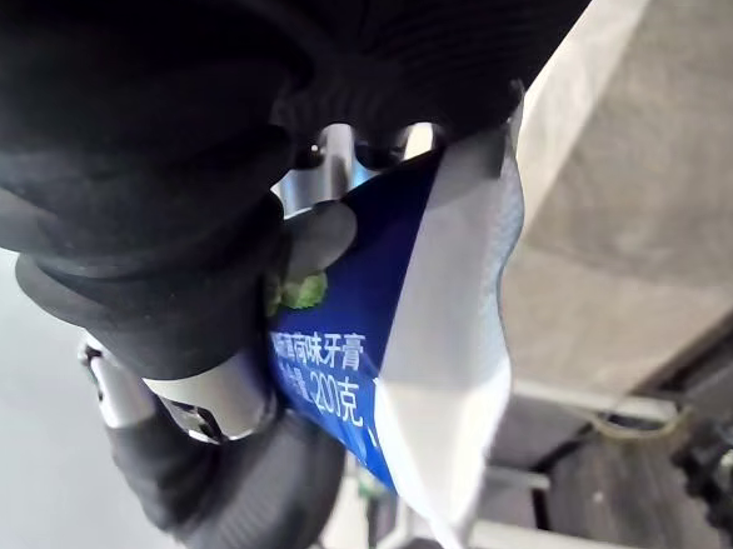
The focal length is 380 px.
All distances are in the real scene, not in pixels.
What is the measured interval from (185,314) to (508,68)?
74mm

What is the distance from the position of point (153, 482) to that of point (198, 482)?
0.016 meters

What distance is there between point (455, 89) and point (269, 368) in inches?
3.06

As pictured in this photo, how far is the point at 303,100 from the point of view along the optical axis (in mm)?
67

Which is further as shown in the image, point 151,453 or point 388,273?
point 151,453

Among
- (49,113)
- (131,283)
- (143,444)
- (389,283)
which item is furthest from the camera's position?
(143,444)

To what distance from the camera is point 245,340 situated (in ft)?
0.292

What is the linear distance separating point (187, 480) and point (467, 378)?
12.2 centimetres

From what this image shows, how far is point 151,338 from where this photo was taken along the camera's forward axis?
7.1cm

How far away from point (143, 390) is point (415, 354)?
111 mm

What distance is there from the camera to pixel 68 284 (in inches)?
2.36

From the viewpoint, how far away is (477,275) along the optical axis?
7.9cm

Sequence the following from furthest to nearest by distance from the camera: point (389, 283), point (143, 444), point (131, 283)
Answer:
point (143, 444) > point (389, 283) > point (131, 283)

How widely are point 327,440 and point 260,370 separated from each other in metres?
0.049

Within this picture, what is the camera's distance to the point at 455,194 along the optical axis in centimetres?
8.5

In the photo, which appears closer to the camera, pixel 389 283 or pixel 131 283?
pixel 131 283

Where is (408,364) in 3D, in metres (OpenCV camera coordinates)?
(0.008, 0.018, 0.074)

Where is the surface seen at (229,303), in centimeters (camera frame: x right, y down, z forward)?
(-2.8, 0.6, 7.5)

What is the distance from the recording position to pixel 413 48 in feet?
0.207

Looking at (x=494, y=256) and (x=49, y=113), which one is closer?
(x=49, y=113)

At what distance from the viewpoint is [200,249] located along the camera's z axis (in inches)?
2.46

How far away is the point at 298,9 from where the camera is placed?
0.051m

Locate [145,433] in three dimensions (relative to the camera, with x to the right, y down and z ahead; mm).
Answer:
(-80, 58, 132)
